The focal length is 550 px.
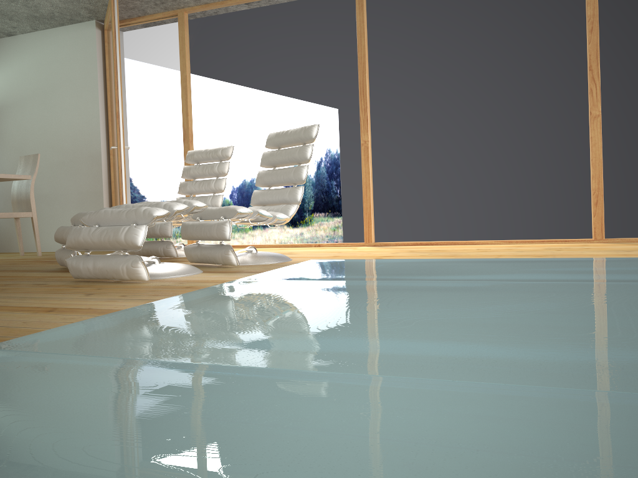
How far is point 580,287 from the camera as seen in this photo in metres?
2.14

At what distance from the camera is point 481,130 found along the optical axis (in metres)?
4.67

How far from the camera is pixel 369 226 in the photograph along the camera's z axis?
501cm

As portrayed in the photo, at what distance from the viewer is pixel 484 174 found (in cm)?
467

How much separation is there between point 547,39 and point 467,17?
26.8 inches

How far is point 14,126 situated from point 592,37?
19.5 feet

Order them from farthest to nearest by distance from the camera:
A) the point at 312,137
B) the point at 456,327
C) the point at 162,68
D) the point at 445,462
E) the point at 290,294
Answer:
1. the point at 162,68
2. the point at 312,137
3. the point at 290,294
4. the point at 456,327
5. the point at 445,462

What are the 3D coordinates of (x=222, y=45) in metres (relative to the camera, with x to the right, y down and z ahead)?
(-0.96, -1.77, 5.49)

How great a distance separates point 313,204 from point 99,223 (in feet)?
8.03

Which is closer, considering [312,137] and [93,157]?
[312,137]

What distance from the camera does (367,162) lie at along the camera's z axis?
4995mm

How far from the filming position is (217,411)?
940 mm

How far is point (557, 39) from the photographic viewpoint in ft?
14.6

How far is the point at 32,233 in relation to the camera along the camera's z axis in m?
6.23

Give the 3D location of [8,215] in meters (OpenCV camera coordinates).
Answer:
(-2.92, -0.07, 5.20)

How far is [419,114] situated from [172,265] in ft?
8.77

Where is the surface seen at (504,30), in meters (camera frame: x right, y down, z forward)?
(1.54, -1.59, 4.58)

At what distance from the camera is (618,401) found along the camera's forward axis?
0.92 meters

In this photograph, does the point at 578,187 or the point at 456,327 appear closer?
the point at 456,327

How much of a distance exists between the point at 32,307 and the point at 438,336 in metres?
1.63

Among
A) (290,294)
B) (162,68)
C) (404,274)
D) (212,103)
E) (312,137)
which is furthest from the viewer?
(162,68)

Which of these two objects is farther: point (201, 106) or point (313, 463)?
point (201, 106)

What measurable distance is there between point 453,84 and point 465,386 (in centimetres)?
409
